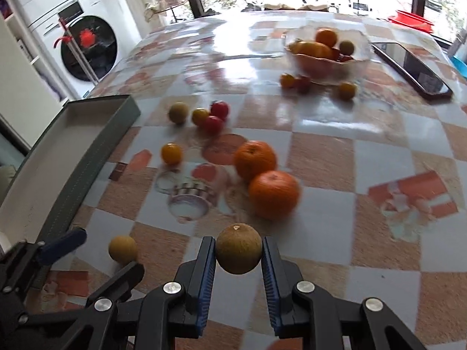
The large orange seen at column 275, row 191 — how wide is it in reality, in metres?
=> About 0.038 metres across.
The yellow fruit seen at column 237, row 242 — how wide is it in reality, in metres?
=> About 0.022 metres across.
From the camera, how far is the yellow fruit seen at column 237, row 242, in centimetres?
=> About 10.4 centimetres from the camera.
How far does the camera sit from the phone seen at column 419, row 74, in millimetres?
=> It's roughly 236 millimetres from the lens.
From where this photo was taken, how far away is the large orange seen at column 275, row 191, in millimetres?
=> It's 164 millimetres away.
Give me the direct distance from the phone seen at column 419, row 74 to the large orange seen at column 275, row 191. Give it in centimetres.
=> 31.2 centimetres
